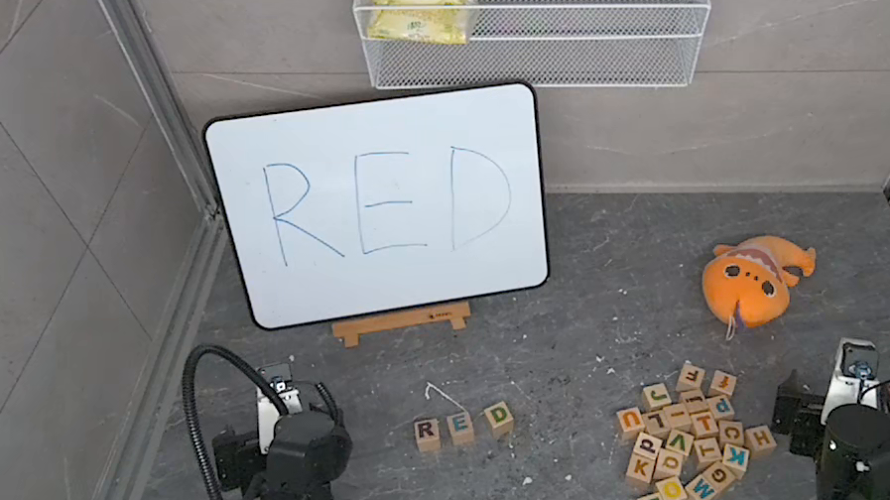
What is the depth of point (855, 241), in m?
1.18
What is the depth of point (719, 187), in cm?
127.1
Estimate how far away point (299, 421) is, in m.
0.70
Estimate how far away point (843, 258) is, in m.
1.15
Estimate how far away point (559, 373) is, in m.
1.01
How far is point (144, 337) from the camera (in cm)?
109.4
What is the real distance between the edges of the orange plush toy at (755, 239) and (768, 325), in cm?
13.2
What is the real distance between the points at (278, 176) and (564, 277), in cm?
45.1
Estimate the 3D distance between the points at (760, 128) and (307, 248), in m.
0.74
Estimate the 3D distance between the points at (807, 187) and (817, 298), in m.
0.26
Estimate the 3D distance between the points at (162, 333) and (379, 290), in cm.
39.5
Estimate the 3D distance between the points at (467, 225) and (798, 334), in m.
0.51
